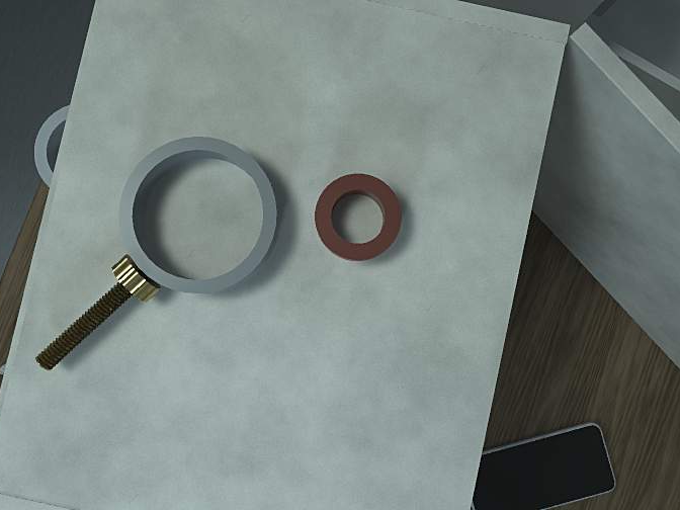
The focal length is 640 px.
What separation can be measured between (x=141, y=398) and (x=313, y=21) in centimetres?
25.6

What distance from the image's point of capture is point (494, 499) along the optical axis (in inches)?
26.67

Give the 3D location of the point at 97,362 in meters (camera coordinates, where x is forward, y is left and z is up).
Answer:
(0.390, 0.148, -0.066)

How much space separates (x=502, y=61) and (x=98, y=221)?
271mm

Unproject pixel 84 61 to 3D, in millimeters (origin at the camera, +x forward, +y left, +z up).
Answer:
(399, 160, 121)

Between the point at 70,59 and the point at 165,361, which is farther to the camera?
the point at 70,59

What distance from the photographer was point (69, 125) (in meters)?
0.397

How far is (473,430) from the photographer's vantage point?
38.9 centimetres

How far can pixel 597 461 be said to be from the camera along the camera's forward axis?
0.680 meters

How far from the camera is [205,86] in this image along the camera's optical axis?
39.9 centimetres

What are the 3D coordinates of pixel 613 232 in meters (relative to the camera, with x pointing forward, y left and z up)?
(0.568, -0.243, 0.020)

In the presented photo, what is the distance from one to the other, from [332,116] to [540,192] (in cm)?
31.8

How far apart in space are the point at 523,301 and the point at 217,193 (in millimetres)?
418

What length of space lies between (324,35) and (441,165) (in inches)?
4.33

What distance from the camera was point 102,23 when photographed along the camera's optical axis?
0.401 meters

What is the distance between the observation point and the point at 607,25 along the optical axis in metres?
0.581

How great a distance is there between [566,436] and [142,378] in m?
0.480

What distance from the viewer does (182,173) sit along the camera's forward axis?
396 millimetres

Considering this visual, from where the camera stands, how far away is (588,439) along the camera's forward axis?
26.82 inches
